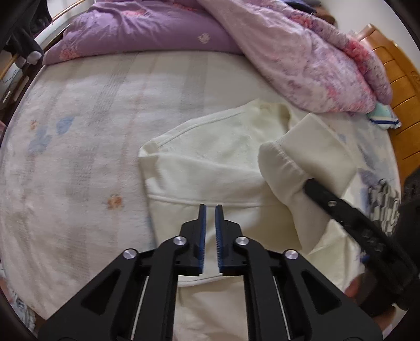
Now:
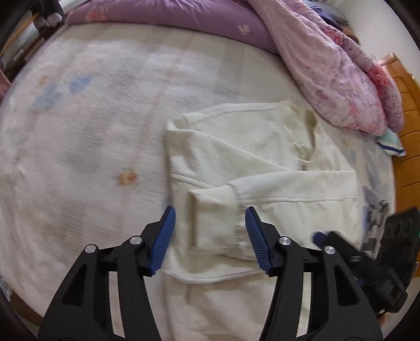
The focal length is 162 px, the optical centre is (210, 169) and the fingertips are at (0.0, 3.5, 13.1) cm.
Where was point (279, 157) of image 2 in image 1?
[249, 160]
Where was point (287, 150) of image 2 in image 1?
[258, 151]
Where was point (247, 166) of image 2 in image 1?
[214, 176]
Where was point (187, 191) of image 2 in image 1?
[160, 208]
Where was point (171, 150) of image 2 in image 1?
[145, 173]
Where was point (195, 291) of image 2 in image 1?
[184, 293]
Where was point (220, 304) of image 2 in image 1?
[209, 304]
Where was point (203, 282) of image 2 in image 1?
[188, 285]
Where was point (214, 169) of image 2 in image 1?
[182, 185]
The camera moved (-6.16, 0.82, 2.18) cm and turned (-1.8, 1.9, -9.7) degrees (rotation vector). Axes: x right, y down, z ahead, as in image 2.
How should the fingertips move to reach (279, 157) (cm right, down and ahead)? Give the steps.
In image 1: (249, 160)
Lens distortion: too large to triangulate
Depth ≈ 27.9 cm
Right of the camera ≈ 12.7 cm
Down from the camera ≈ -2.2 cm
Offset = (right, down, depth) - fingertips = (12.7, -2.2, 27.9) - (0.0, 3.5, 13.1) = (12.7, -5.7, 14.8) cm
Between the fingers? no
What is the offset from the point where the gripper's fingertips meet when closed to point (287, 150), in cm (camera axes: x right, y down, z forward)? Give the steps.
In image 1: (258, 151)
Lens distortion: too large to triangulate
Depth ≈ 29.3 cm
Right of the camera ≈ 15.2 cm
Down from the camera ≈ -3.8 cm
Offset = (right, down, depth) - fingertips = (15.2, -3.8, 29.3) - (0.0, 3.5, 13.1) = (15.2, -7.3, 16.2) cm
Between the fingers? no
